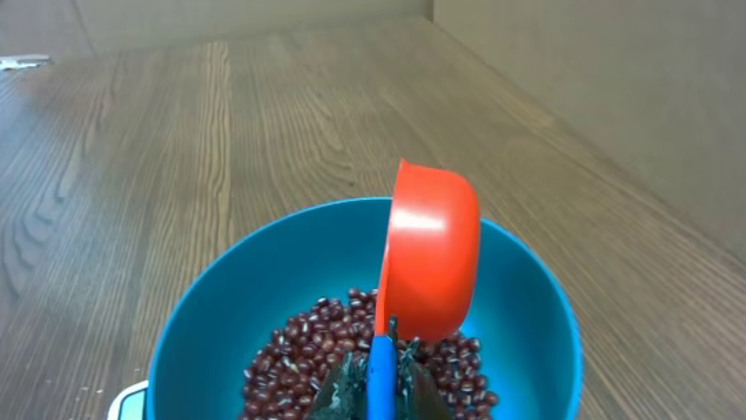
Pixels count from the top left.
approach-axis distance from fingertips to the teal bowl near (310,256) (cm): 15
L/R offset from the gripper to the teal bowl near (310,256) (cm; count right as positive): -5
